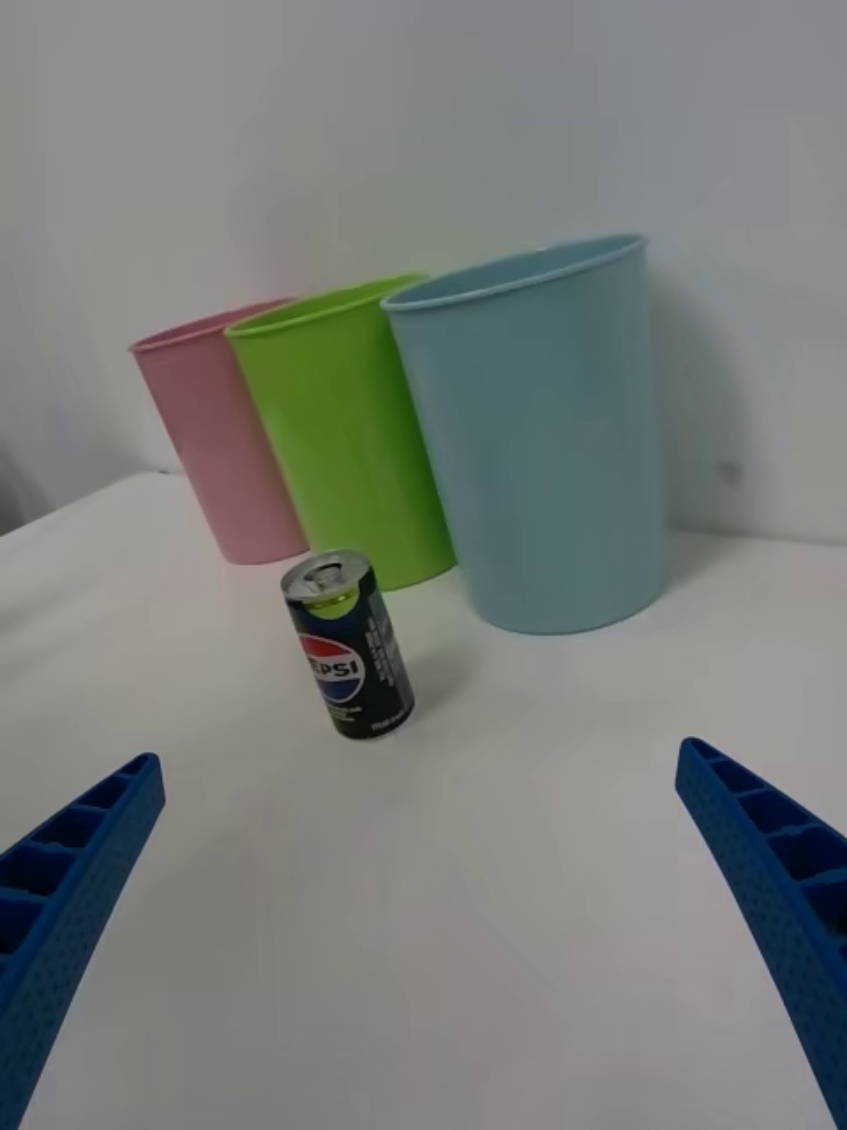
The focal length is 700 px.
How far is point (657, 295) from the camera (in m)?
0.472
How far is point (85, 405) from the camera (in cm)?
113.9
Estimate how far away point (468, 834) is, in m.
0.335
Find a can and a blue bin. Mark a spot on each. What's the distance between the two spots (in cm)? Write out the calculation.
Can: pixel (348, 643), depth ≈ 38.1 cm
Blue bin: pixel (540, 440), depth ≈ 40.3 cm
Gap across the image ≈ 15.9 cm
Depth gap = 40.3 − 38.1 = 2.2 cm
Total distance = √(gap across the image² + depth gap²) = √(15.9² + 2.2²) = 16.1 cm
